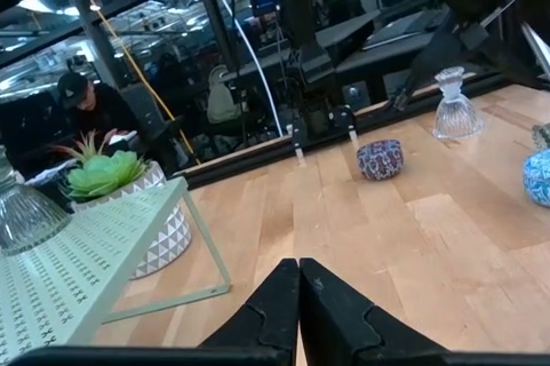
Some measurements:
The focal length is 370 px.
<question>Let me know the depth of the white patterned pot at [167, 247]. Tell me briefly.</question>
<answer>Maybe 20.8 inches.</answer>
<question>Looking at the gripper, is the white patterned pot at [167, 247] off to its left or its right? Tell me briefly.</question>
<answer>It's left for the white patterned pot at [167, 247].</answer>
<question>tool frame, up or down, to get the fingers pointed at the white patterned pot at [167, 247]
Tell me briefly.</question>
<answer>Shift down.</answer>
